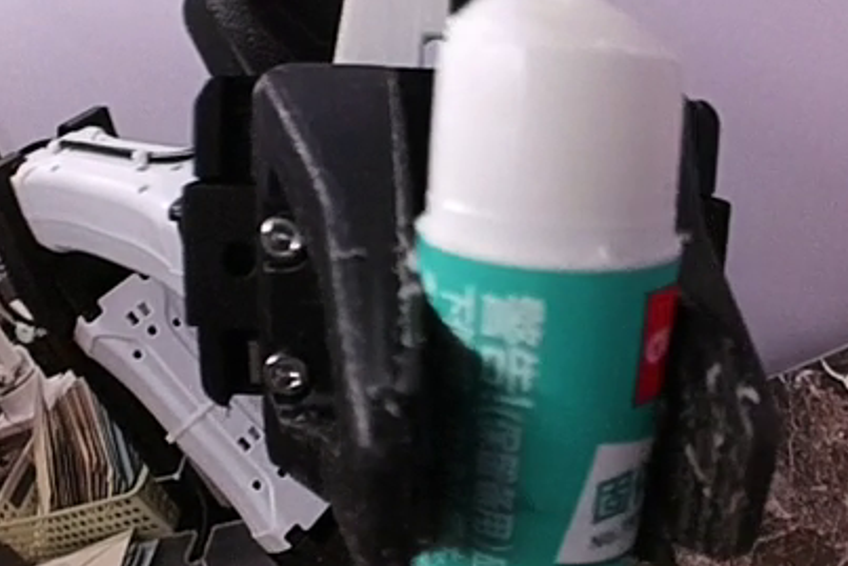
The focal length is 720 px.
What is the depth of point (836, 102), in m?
0.563
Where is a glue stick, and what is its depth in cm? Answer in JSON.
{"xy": [548, 228], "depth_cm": 5.3}
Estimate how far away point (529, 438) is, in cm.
5.6
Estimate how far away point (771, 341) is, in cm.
64.1
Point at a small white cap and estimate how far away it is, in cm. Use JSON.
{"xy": [560, 106], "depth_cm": 5.2}
